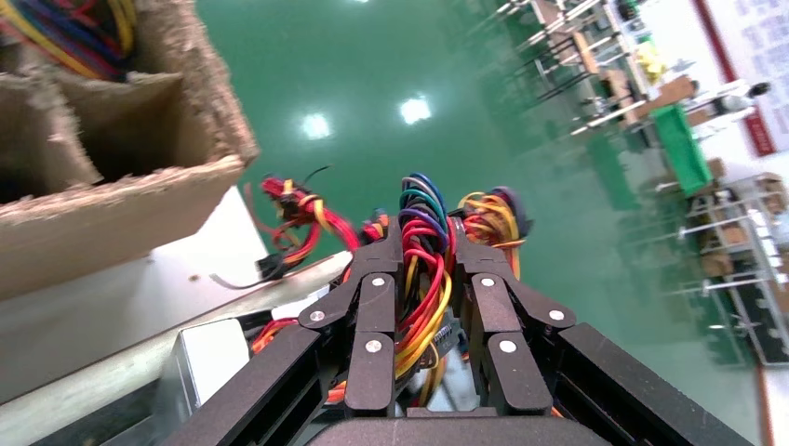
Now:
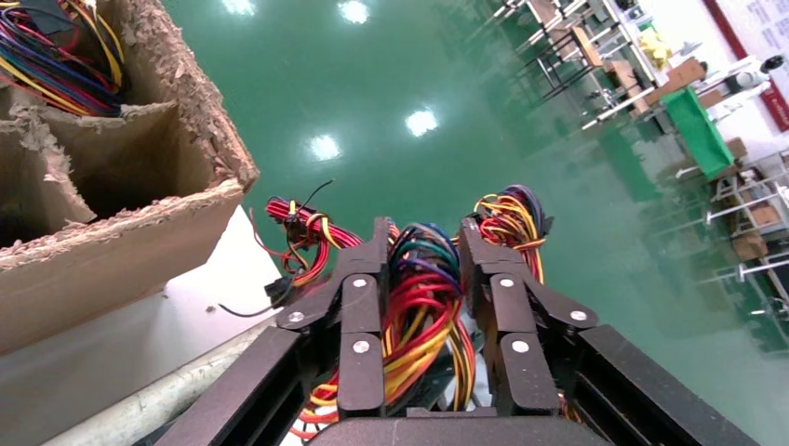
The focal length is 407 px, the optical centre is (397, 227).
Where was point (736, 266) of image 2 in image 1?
[701, 281]
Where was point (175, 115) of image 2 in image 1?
[180, 87]
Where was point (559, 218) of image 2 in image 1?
[540, 220]
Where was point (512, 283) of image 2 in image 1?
[493, 283]
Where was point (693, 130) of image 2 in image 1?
[677, 146]
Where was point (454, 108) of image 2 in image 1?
[449, 100]
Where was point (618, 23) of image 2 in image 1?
[618, 33]
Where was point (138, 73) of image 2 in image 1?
[145, 41]
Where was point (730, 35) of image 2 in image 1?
[724, 57]
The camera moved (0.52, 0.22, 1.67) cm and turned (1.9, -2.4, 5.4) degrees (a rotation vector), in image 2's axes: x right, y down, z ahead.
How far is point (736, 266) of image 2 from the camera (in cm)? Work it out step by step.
Same point in image 1: (701, 281)
Lens distortion: small
Without the rotation = (701, 281) rotated by (-1.9, 2.4, -5.4) degrees = (734, 266)
Shift in x = 734 - 736 = -2 px, too small to triangulate
Depth ≈ 481.2 cm
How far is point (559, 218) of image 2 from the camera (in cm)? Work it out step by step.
Same point in image 1: (540, 220)
Lens distortion: small
Without the rotation = (540, 220) rotated by (-1.9, 2.4, -5.4) degrees = (559, 219)
Shift in y = 219 - 218 = 1 px, too small to triangulate
Depth ≈ 297.0 cm
